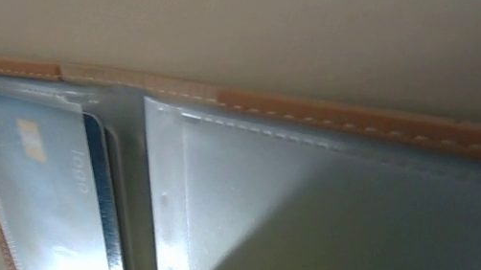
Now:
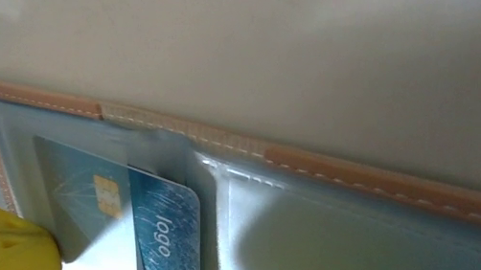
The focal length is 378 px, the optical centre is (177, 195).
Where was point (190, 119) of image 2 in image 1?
[146, 70]
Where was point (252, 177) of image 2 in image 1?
[206, 122]
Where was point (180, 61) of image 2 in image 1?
[133, 9]
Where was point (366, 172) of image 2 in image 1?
[315, 104]
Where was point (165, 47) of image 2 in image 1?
out of view
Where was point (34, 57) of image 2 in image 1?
out of view
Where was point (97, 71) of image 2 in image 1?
[56, 31]
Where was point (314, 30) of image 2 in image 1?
out of view
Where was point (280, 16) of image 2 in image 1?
out of view
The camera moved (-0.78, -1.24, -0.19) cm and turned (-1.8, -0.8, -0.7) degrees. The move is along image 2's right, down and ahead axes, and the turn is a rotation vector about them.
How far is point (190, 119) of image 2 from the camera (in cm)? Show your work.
In image 1: (146, 70)
Lens distortion: small
Without the rotation = (146, 70) rotated by (1.8, 0.8, 0.7) degrees = (153, 56)
Parallax in y = 56 - 119 = -63 px
Pixels from centre = 56 - 195 = -139 px
Depth = (focal length * move down - pixels from centre * move ahead) / parallax = (378 * (-1.24) - (-139) * (-0.19)) / (-63) = (-468.72 - 26.41) / (-63) = -495.13 / (-63) = 7.9 cm
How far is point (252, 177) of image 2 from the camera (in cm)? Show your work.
In image 1: (206, 122)
Lens distortion: small
Without the rotation = (206, 122) rotated by (1.8, 0.8, 0.7) degrees = (212, 110)
Parallax in y = 110 - 177 = -67 px
Pixels from centre = 110 - 195 = -85 px
Depth = (focal length * move down - pixels from centre * move ahead) / parallax = (378 * (-1.24) - (-85) * (-0.19)) / (-67) = (-468.72 - 16.15) / (-67) = -484.87 / (-67) = 7.2 cm
